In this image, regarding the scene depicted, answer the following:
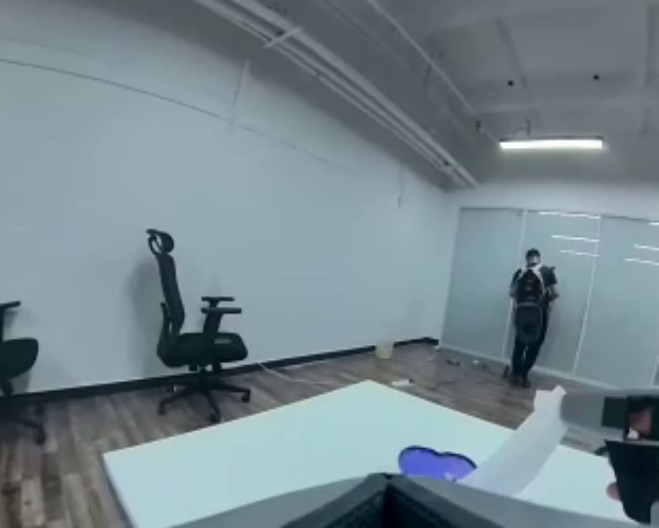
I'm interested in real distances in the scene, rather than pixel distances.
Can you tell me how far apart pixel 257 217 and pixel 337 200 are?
3.155 ft

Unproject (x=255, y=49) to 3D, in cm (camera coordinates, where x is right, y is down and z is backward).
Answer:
(-67.7, -186.4, -262.9)

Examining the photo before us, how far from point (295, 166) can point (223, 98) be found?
0.850m

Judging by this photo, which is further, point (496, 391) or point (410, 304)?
point (410, 304)

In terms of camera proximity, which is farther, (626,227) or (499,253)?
(499,253)

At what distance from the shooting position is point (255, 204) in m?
2.739

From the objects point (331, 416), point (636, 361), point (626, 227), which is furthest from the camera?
point (626, 227)

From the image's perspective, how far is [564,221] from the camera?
3724 millimetres

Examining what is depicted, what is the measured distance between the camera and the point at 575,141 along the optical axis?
2.776 meters

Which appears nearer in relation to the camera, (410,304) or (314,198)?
(314,198)

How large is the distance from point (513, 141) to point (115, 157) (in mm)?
3751

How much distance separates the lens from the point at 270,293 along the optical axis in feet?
9.397

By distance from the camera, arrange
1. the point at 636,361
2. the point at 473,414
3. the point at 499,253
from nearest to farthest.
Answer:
the point at 473,414 → the point at 636,361 → the point at 499,253

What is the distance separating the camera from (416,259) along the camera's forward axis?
4415 mm

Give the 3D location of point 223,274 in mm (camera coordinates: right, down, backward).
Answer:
(-846, 71, -2560)

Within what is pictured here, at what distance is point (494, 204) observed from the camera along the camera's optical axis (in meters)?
4.498

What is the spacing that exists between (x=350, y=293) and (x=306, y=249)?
0.787 metres

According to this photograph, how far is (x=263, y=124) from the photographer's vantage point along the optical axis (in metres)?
2.740

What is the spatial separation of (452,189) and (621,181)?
2.552m

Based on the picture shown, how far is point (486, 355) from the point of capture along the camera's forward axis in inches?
165.26

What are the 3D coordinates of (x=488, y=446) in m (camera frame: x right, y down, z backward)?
(0.265, 0.305, -0.438)

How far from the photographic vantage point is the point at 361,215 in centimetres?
361.3

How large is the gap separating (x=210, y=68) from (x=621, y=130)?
4796 millimetres
